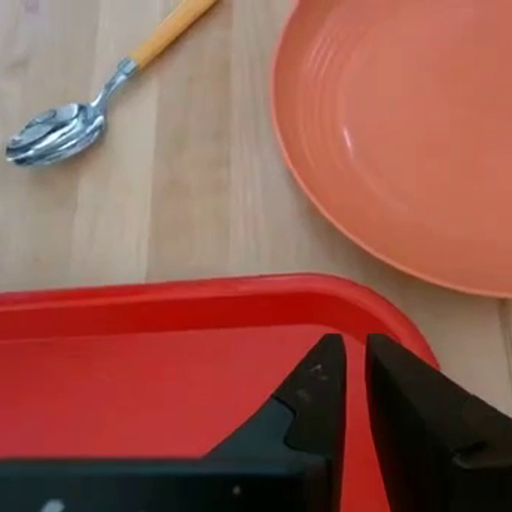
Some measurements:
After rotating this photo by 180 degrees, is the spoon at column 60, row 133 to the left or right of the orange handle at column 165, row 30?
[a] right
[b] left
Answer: [a]
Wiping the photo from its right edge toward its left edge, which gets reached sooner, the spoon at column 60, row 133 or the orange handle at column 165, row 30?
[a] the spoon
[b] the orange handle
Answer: [b]
